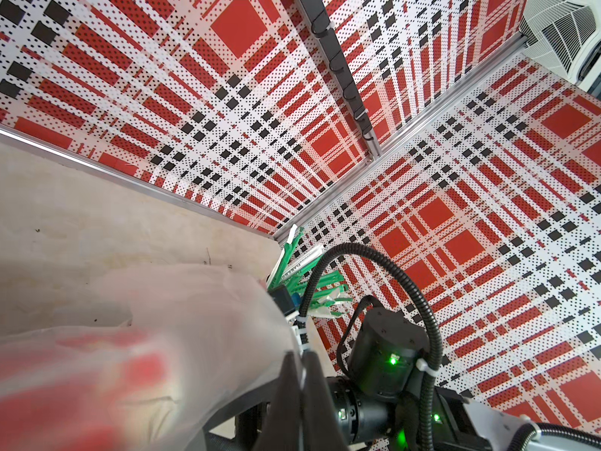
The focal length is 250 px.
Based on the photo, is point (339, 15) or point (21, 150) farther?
point (339, 15)

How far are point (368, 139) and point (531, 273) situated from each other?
1.662 feet

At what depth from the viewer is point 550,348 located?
1.873ft

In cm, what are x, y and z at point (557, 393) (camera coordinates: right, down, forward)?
(55.9, 34.2, 55.4)

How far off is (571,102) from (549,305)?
48.6 cm

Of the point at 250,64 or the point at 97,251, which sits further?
the point at 250,64

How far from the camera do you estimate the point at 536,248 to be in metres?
0.617

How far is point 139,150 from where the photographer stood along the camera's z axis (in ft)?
1.702

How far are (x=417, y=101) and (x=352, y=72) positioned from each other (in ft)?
0.942

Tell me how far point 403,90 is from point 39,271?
0.806 m

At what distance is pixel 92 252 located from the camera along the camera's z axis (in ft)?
1.179

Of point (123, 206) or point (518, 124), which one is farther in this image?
point (518, 124)

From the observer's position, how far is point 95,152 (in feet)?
1.571

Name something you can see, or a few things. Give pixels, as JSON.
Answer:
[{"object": "clear plastic carrier bag", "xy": [184, 324]}]

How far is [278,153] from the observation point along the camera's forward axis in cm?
68.0

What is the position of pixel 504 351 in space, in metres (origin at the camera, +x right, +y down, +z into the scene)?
(0.486, 0.280, 0.607)

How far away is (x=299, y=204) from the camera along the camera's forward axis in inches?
35.54

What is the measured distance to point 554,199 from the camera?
24.40 inches
